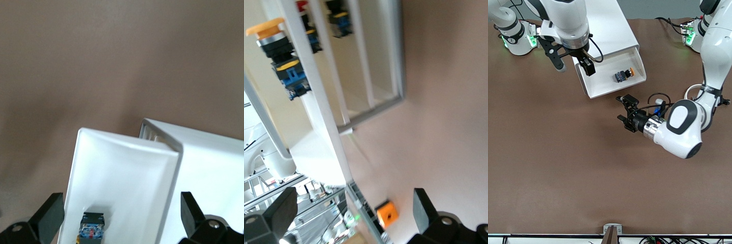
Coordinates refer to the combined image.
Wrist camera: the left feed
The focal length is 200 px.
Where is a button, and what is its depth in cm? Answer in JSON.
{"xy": [92, 228], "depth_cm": 29.5}
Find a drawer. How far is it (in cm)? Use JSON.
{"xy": [123, 168], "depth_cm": 31.4}
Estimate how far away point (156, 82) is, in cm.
51.1
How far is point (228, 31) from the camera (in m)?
0.515
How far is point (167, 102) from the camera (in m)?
0.524
